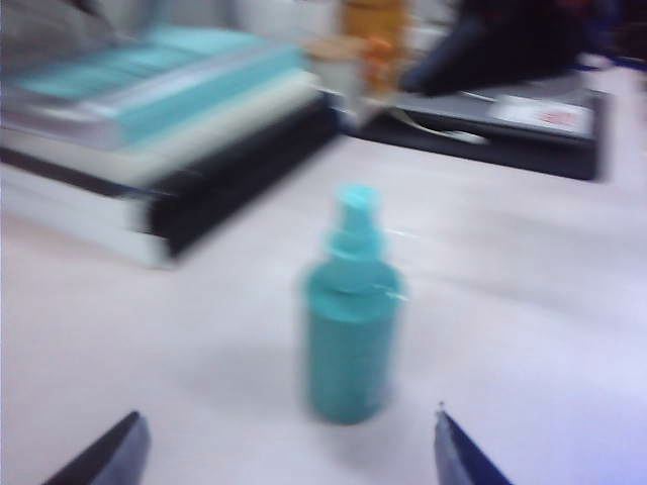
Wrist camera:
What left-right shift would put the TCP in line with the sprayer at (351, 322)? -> right 16 mm
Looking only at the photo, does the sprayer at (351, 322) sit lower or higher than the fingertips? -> higher
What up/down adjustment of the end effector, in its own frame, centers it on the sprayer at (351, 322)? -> down 34 mm
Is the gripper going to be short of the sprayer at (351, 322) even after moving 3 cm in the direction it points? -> yes
